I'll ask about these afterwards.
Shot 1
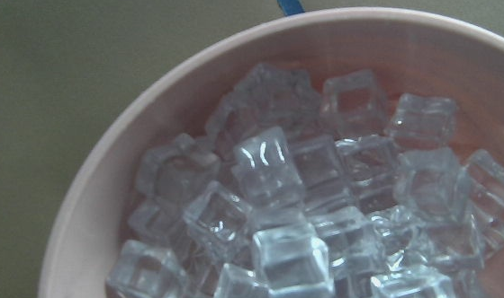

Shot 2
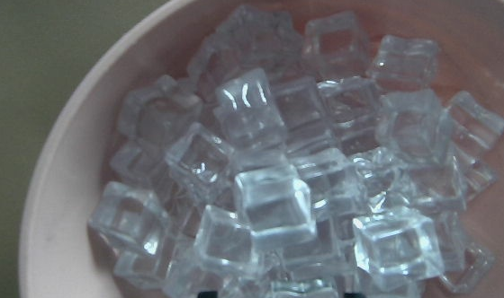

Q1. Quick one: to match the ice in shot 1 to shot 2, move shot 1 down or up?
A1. up

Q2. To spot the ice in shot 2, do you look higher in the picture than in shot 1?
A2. yes

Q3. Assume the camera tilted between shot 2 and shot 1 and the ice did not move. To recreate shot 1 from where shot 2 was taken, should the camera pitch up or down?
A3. up

